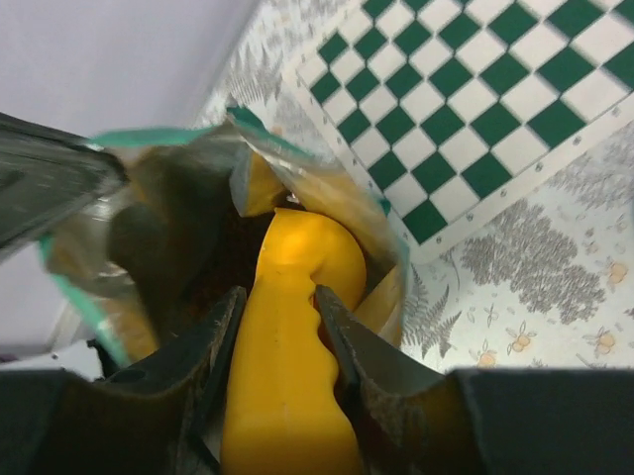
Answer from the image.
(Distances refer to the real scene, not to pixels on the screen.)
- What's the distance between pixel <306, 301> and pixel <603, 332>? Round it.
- Measured point to point, pixel <306, 301> and pixel <603, 332> are 35 cm apart.
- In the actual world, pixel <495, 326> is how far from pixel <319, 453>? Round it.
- The vector from pixel <495, 326> to pixel <319, 453> has a length of 39 cm.
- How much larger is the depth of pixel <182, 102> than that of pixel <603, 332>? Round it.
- Along the optical axis, pixel <182, 102> is offset behind pixel <603, 332> by 34 cm.
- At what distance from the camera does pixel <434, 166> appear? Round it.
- The camera sees pixel <434, 166> at a depth of 47 cm.
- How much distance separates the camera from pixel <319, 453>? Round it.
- The camera is separated from pixel <319, 453> by 7 cm.
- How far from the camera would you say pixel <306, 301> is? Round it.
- The scene depth at pixel <306, 301> is 12 cm.
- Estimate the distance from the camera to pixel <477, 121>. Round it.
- Along the camera's viewing axis, pixel <477, 121> is 45 cm out.
